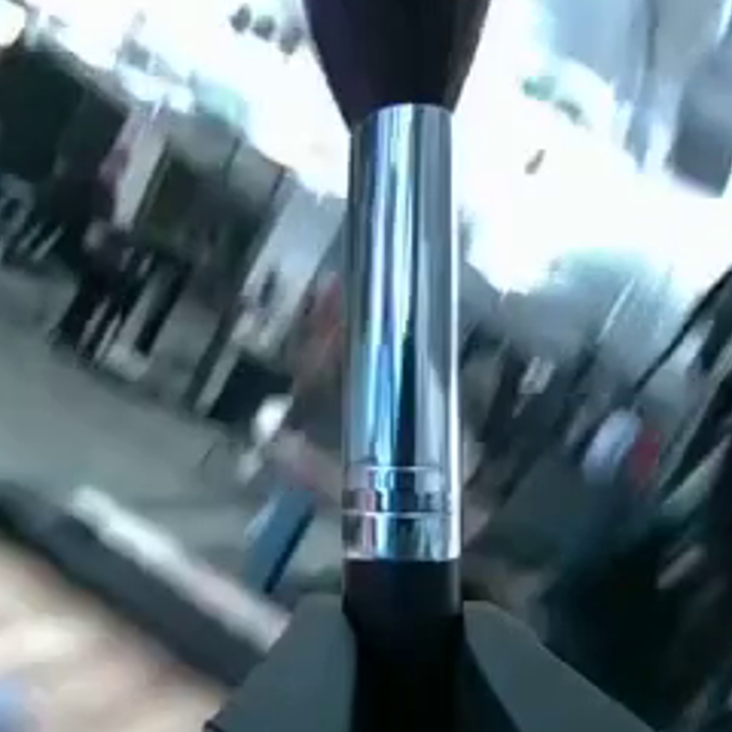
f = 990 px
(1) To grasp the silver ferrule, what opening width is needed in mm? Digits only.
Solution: 10
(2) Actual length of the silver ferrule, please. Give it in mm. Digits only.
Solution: 43
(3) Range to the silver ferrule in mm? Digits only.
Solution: 94
